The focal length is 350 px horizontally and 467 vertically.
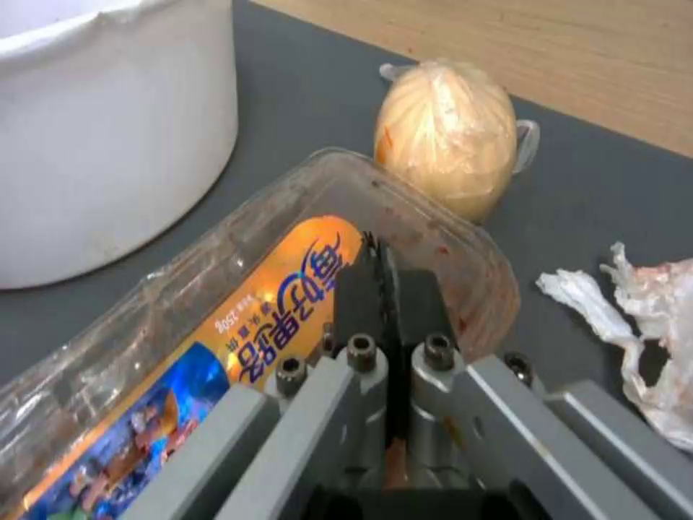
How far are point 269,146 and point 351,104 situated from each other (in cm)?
7.2

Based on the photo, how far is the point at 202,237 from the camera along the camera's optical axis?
0.637 feet

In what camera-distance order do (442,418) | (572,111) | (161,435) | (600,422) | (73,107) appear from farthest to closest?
(572,111) → (73,107) → (161,435) → (442,418) → (600,422)

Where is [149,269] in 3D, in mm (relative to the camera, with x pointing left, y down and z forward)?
(107, 5, 187)

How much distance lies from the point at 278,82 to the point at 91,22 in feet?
0.598

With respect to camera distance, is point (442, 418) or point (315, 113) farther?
point (315, 113)

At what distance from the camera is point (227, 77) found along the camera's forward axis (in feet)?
0.721

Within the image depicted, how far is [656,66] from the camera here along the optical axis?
295 millimetres

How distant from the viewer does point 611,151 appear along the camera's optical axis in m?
0.228

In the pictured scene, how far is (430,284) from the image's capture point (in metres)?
0.115

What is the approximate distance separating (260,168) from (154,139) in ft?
0.240

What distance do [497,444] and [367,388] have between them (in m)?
0.031

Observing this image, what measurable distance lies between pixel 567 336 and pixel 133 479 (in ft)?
0.561

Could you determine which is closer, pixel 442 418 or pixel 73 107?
pixel 442 418

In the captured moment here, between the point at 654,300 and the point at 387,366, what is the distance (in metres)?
0.125

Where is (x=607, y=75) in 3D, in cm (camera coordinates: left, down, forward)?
(-21.7, -11.3, 29.1)

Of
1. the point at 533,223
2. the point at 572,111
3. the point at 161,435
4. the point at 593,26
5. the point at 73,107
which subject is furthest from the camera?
the point at 593,26

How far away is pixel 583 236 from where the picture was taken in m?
0.187

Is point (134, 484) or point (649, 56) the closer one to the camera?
point (134, 484)

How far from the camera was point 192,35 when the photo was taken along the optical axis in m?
0.171

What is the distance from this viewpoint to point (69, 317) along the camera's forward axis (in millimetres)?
172

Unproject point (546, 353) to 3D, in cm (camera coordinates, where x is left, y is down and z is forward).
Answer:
(-8.6, 3.1, 15.0)

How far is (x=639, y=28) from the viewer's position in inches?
13.34
